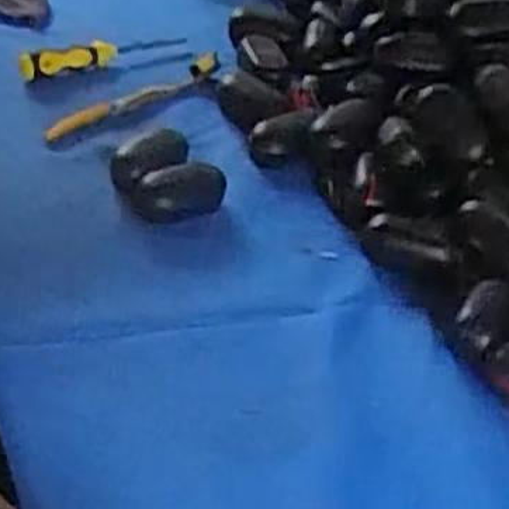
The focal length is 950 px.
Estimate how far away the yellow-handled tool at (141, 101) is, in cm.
76.0
